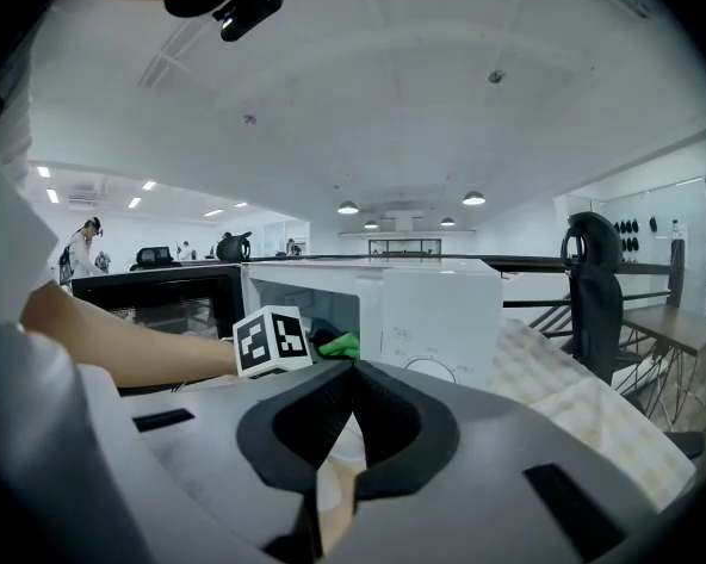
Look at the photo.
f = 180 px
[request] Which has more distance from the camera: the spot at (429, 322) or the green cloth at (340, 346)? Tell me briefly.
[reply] The green cloth at (340, 346), by depth.
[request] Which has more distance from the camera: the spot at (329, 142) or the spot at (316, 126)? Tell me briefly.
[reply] The spot at (329, 142), by depth.
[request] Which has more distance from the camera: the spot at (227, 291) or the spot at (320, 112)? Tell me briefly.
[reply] The spot at (320, 112), by depth.
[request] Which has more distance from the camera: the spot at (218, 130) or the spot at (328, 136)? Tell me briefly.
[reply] The spot at (328, 136), by depth.
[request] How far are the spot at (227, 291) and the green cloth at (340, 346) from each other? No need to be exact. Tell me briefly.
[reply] 0.3 metres
